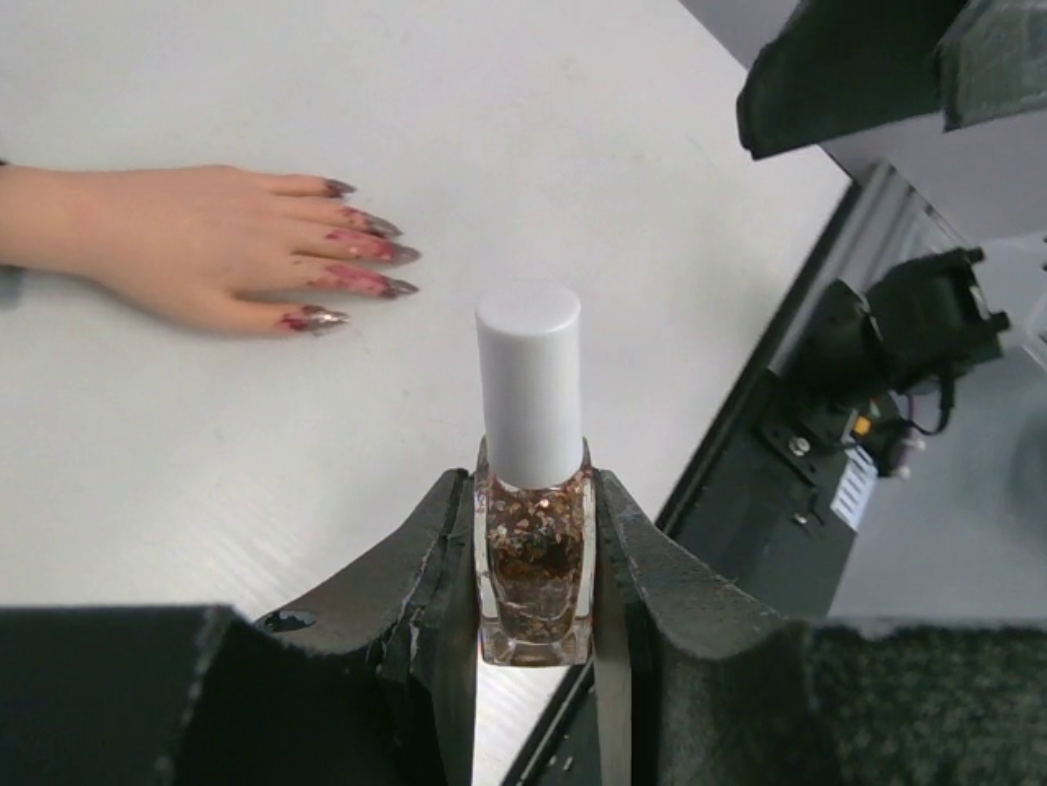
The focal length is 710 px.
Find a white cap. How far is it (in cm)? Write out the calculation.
Position in the image: (529, 385)
Endpoints: (526, 283), (532, 488)
Apparent size = √((532 - 526)² + (488 - 283)²) = 205 px
Actual size ≈ 3.3 cm
Depth = focal length × actual size / apparent size = 710 × 3.3 / 205 = 11.4 cm
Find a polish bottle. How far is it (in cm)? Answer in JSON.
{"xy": [537, 565], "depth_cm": 11.6}
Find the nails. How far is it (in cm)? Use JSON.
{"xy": [404, 254], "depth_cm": 43.5}
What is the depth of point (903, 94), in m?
0.171
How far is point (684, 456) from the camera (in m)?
0.495
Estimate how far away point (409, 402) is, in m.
0.416
